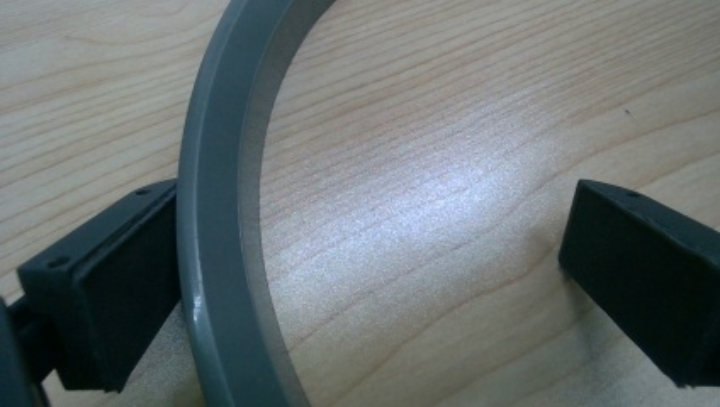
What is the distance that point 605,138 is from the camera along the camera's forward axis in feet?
0.36

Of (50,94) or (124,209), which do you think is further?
(50,94)

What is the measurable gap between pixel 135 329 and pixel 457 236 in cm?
7.6

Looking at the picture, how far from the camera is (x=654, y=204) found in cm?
7.2

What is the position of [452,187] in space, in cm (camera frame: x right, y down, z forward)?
(2.6, -0.5, 10.4)

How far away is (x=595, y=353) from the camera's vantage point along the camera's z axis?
0.09m

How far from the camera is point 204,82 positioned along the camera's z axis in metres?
0.09

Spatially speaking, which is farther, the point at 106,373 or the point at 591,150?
the point at 591,150

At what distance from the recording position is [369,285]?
0.307ft

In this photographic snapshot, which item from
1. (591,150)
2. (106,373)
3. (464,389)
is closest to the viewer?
(106,373)

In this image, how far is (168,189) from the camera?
0.252 feet

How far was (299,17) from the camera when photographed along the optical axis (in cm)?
11.2

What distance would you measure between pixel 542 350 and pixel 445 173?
0.168 feet

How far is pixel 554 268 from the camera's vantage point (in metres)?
0.10

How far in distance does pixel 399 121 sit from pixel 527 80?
45 millimetres

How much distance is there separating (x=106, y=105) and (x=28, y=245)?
44 millimetres

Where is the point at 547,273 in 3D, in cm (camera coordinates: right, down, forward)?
(4.9, 1.8, 9.6)

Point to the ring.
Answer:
(211, 211)
